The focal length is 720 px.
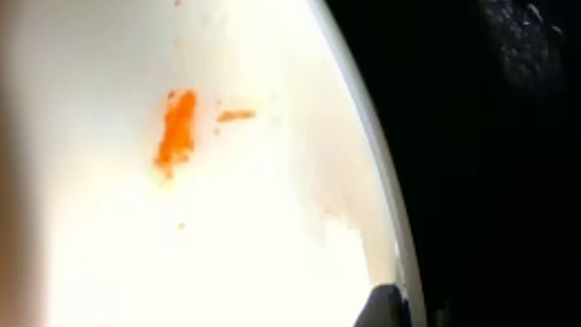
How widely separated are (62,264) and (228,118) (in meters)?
0.043

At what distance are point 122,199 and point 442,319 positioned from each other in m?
0.062

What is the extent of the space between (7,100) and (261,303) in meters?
0.056

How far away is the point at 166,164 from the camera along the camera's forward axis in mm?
118

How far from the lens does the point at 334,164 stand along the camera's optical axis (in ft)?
0.343

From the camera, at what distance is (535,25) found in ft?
0.287

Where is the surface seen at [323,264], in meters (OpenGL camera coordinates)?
(0.005, -0.015, -0.110)

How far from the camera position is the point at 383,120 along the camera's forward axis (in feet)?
0.327

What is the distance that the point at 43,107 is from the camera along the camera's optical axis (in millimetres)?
127

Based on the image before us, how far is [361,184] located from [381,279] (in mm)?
14

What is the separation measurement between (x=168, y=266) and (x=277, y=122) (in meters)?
0.032

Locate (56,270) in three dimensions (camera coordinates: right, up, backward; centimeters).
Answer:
(-3.9, -1.8, -13.4)

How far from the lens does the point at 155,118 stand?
0.117 metres

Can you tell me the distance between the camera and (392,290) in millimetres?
91

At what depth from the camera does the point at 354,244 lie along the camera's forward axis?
0.107 m

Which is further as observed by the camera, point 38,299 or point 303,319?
point 38,299

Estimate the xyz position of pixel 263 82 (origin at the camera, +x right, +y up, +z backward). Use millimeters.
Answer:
(-4, 12, -107)

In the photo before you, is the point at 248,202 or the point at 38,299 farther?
the point at 38,299

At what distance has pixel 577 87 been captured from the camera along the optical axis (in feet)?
0.286
